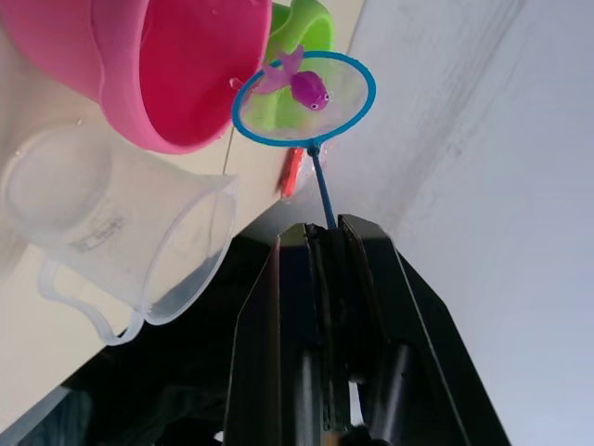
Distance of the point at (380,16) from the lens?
Depth: 69.9 centimeters.

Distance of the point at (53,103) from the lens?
Depth: 20.6 centimeters.

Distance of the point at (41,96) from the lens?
Depth: 19.7 centimeters.

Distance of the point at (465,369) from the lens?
Depth: 6.2 centimeters.

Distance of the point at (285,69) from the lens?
Depth: 20.6 centimeters.

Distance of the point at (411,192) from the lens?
Depth: 83.3 centimeters.

